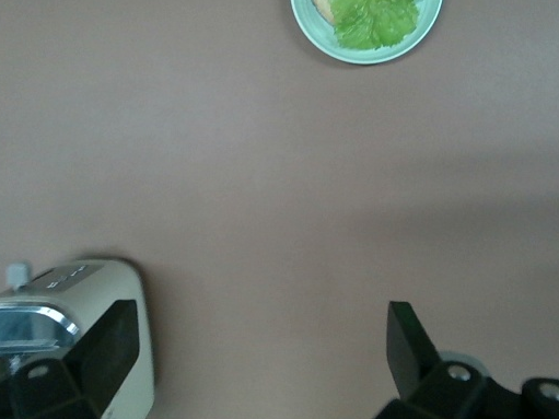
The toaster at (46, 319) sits 39.8 cm from the gripper's fingertips.
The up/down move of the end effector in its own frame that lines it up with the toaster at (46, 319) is 12.9 cm down.
